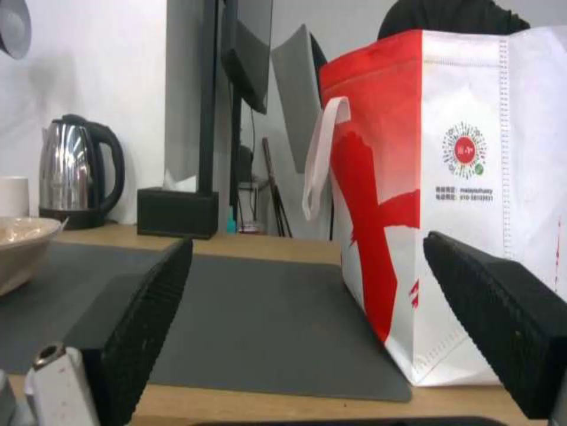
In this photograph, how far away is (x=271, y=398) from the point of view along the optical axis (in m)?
0.278

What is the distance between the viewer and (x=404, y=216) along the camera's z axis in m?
0.310

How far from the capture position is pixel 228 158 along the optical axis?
53.57 inches

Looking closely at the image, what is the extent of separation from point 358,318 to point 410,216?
0.181 metres

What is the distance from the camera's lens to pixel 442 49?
11.82 inches

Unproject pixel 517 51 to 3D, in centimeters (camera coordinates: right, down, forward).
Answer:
(23.9, -13.0, 29.8)

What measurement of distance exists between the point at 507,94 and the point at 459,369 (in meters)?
0.220

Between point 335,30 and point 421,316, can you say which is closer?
point 421,316

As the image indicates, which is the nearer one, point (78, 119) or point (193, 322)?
point (193, 322)

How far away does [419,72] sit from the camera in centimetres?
30.1

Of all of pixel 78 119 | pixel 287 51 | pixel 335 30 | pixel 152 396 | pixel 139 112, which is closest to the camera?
pixel 152 396

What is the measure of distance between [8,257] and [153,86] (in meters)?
0.608

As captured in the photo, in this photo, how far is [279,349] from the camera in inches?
13.90

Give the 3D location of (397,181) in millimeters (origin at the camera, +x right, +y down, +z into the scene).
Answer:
(120, -30, 315)

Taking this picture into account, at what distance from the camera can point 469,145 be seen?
0.974 feet

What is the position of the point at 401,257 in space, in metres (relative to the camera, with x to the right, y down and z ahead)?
(0.125, 0.032, 0.314)

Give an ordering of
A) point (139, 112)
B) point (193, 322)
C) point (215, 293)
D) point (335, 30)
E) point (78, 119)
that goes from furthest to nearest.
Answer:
point (335, 30), point (139, 112), point (78, 119), point (215, 293), point (193, 322)

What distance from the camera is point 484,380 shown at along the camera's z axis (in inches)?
11.88

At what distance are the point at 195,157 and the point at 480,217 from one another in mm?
1006

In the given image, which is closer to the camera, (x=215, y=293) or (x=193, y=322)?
(x=193, y=322)

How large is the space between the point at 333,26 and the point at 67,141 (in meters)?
2.777

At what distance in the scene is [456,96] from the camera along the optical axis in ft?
0.983

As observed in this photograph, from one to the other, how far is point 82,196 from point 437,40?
86.8cm
